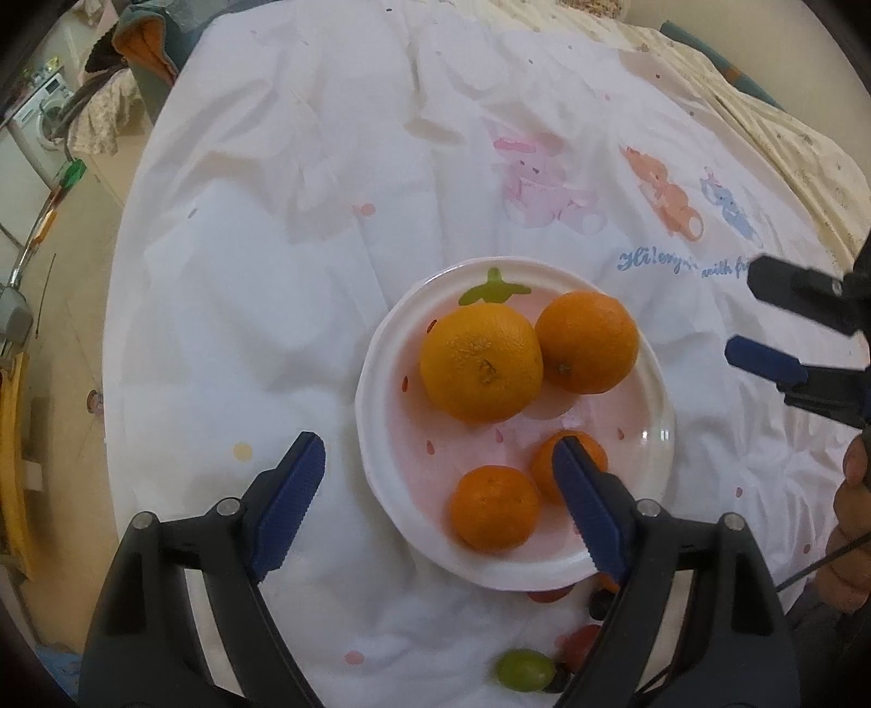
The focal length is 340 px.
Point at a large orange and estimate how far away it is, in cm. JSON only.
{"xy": [482, 372], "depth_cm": 15.0}
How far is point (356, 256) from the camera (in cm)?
20.5
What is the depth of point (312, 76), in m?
0.26
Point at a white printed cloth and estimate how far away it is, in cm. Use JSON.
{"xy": [333, 151], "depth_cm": 23.3}
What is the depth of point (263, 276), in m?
0.19
